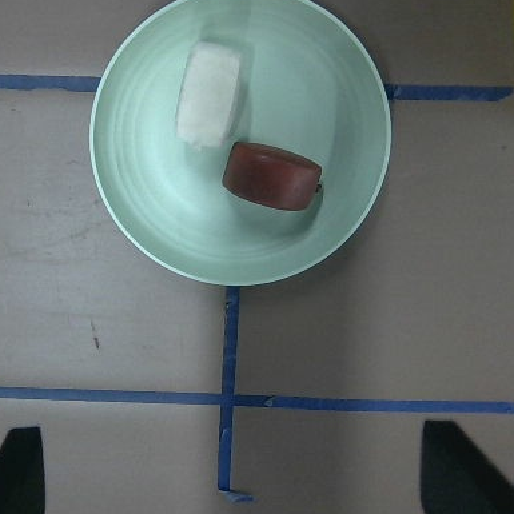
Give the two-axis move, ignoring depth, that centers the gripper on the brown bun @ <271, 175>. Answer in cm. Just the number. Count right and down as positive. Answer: (4.5, -5.8)
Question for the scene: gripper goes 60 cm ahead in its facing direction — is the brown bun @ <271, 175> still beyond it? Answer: no
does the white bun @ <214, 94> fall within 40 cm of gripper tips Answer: yes
